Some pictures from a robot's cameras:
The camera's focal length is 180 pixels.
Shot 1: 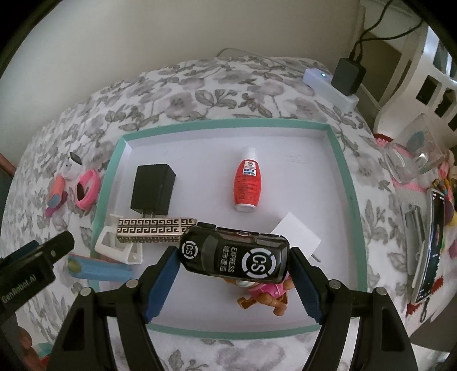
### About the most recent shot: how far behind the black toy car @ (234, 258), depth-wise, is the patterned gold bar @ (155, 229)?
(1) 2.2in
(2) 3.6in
(1) 2.2in

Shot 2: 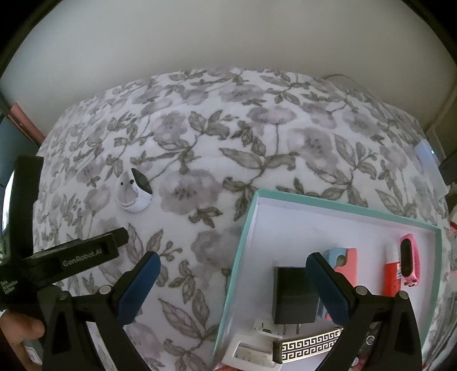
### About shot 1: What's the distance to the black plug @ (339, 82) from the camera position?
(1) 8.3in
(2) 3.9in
(1) 8.3in

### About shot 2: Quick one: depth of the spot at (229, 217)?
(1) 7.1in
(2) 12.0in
(1) 7.1in

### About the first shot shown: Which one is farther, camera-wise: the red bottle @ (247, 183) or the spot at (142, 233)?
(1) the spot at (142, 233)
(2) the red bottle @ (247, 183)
(2) the red bottle @ (247, 183)

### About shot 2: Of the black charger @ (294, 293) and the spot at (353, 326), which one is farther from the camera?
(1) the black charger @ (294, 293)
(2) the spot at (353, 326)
(1) the black charger @ (294, 293)

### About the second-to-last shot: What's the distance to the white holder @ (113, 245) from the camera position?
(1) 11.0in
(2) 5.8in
(2) 5.8in

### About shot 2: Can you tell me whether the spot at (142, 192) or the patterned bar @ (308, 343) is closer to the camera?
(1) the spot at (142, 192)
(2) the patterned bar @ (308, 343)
(2) the patterned bar @ (308, 343)

